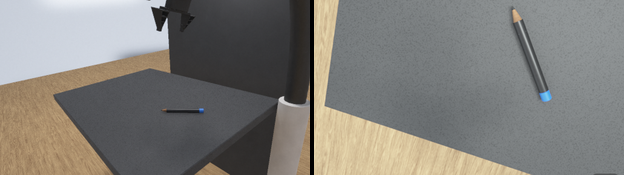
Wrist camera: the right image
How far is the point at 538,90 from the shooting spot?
1.242 ft

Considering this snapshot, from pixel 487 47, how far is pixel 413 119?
17.6 centimetres

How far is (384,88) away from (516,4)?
24.7cm

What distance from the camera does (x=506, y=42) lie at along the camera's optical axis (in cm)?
36.2

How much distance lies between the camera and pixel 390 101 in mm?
408

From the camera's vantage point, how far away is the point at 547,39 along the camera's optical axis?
1.168ft

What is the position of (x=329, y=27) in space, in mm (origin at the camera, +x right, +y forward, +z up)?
(-635, 1100, 274)

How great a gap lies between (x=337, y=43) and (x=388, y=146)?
0.960m

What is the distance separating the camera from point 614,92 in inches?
14.50

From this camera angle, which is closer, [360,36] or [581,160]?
[360,36]

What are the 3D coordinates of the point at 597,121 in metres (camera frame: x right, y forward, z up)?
(0.204, 0.383, -0.053)

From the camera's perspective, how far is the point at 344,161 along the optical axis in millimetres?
1302

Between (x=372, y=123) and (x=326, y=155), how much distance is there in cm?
34.8

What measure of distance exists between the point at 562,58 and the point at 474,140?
0.194 metres

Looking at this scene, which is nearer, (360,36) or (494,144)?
(360,36)

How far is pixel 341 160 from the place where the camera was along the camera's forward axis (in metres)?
1.304

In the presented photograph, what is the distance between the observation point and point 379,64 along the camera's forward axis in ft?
1.284

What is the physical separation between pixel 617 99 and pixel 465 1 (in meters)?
0.273

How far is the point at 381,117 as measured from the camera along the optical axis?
419 mm

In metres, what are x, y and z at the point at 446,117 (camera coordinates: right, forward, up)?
(-0.038, 0.407, -0.051)
